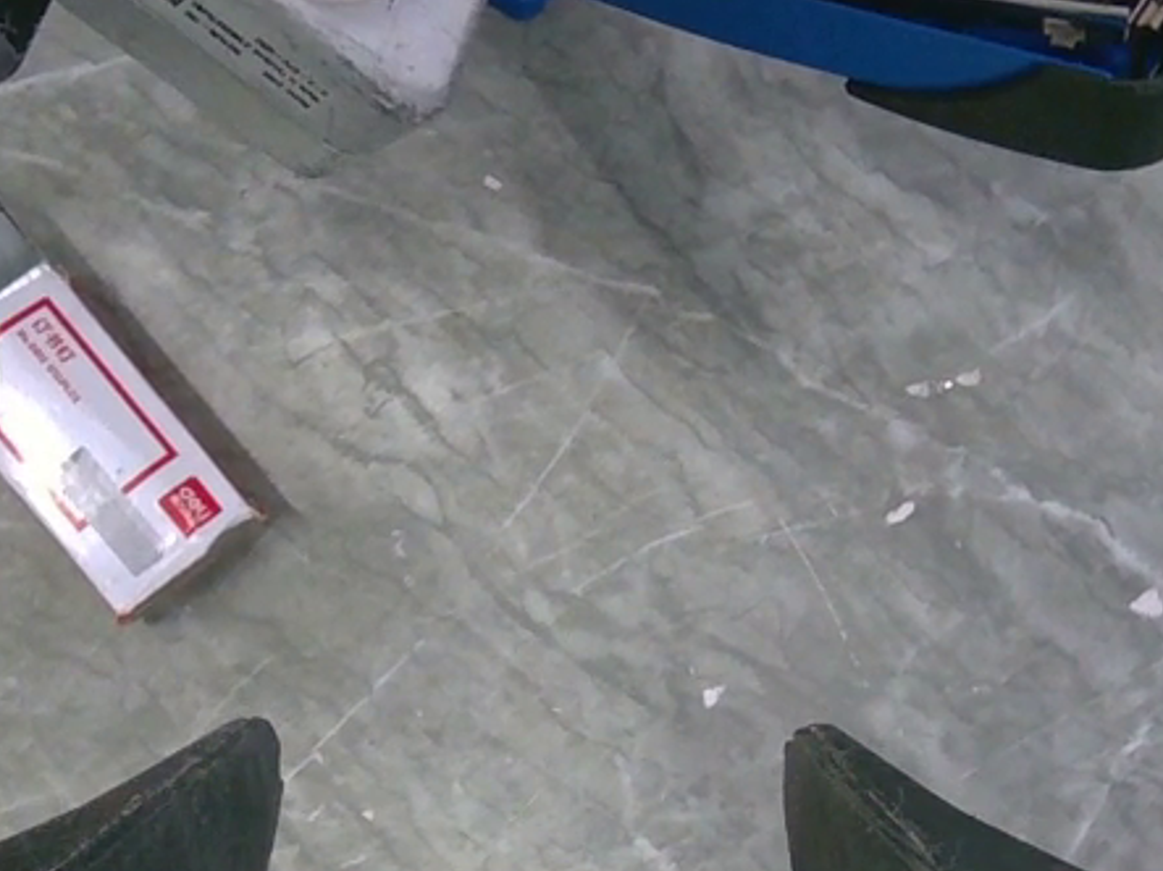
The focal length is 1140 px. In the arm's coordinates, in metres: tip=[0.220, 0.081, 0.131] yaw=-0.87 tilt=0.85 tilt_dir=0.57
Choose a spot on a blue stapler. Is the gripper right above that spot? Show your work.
Blue stapler: pixel (1067, 72)
Spot straight below the gripper: (476, 667)
Error right in the picture ~ 0.088 m
Error up in the picture ~ 0.103 m
Picture right, in the arm's axes = (cos(yaw), sin(yaw)) = (cos(-0.87), sin(-0.87)) = (0.645, -0.764)
Picture up, in the arm's axes = (-sin(yaw), cos(yaw)) = (0.764, 0.645)
Move = error right * picture right + error up * picture up = 0.088 * (0.645, -0.764) + 0.103 * (0.764, 0.645) = (0.135, -0.001) m
Goal = tip + move = (0.220, 0.081) + (0.135, -0.001) = (0.355, 0.080) m
Length of the move = sqrt(0.135**2 + (-0.001)**2) = 0.135 m
Lined up (within 0.02 m)? 0.135 >= 0.02, so no
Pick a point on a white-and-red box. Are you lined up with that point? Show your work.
White-and-red box: pixel (32, 376)
Spot straight below the gripper: (476, 667)
Error right in the picture ~ -0.093 m
Error up in the picture ~ 0.064 m
Picture right, in the arm's axes = (cos(yaw), sin(yaw)) = (cos(-0.87), sin(-0.87)) = (0.645, -0.764)
Picture up, in the arm's axes = (-sin(yaw), cos(yaw)) = (0.764, 0.645)
Move = error right * picture right + error up * picture up = -0.093 * (0.645, -0.764) + 0.064 * (0.764, 0.645) = (-0.011, 0.112) m
Goal = tip + move = (0.220, 0.081) + (-0.011, 0.112) = (0.209, 0.193) m
Length of the move = sqrt((-0.011)**2 + 0.112**2) = 0.113 m
Lined up (within 0.02 m)? 0.113 >= 0.02, so no
